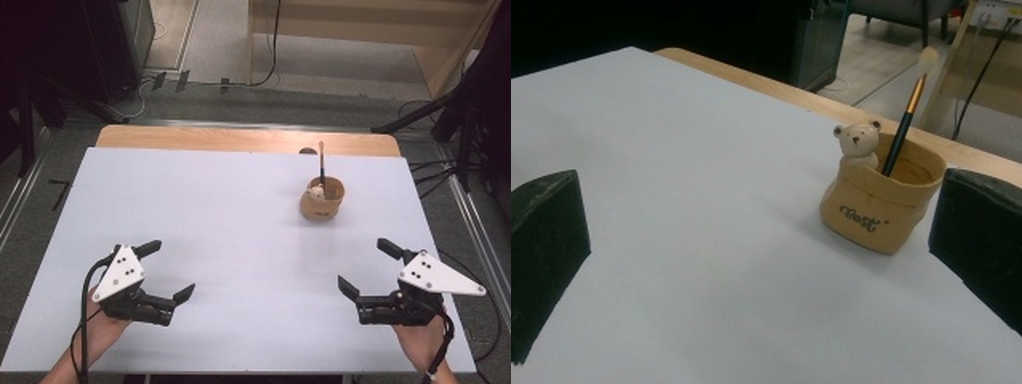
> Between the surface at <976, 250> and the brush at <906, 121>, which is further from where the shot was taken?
brush at <906, 121>
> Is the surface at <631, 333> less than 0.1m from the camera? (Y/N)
N.
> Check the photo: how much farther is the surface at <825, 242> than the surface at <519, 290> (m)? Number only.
0.253
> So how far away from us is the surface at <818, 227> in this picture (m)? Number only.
0.323
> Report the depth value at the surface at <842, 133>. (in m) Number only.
0.269
